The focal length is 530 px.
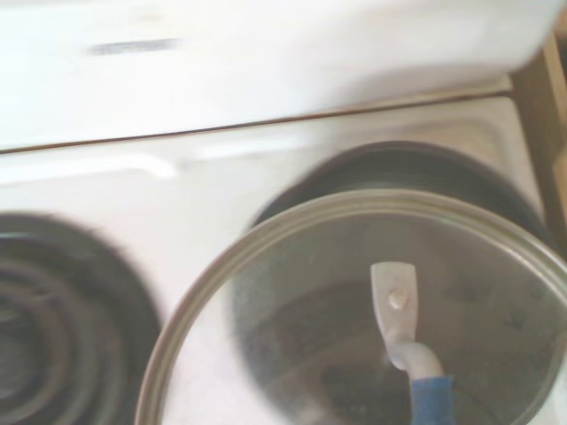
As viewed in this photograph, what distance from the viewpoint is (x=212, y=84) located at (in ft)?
1.135

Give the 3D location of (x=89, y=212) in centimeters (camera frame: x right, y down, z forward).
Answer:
(-14.5, -0.2, 38.5)

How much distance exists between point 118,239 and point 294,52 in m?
0.182

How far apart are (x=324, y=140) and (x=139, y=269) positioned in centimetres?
16.7

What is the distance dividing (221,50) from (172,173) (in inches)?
4.52

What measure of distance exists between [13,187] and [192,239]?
0.432ft

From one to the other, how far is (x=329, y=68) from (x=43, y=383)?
28.5 cm

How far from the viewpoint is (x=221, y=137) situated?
400mm

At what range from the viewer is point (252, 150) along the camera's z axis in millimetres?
402

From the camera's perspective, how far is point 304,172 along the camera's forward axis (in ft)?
1.325

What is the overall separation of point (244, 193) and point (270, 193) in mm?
20

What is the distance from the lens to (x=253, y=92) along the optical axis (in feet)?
1.187

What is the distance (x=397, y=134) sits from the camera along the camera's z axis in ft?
1.326

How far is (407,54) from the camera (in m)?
0.348

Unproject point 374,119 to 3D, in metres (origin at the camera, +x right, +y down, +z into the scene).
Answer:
(0.063, -0.073, 0.405)

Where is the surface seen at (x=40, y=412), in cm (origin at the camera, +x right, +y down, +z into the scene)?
(-16.8, 13.2, 35.9)

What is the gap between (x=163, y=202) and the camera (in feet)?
1.286

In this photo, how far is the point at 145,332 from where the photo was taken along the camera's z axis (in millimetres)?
374
